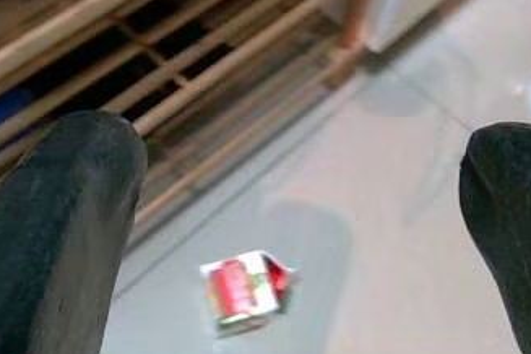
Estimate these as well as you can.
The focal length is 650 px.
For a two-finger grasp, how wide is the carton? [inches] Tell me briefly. I'd estimate 3.8 in.
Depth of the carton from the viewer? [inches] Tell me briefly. Looks like 28.5 in.
